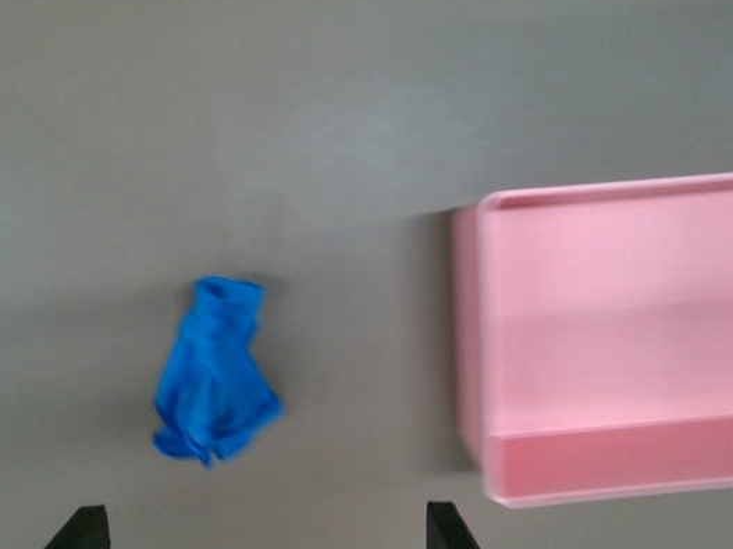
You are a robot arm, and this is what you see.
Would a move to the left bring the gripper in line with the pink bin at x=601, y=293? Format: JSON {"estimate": false}
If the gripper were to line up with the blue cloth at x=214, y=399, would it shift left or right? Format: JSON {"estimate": "left"}
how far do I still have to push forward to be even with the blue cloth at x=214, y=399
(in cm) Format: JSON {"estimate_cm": 30.7}
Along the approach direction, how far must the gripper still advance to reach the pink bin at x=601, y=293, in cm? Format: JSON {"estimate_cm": 33.1}
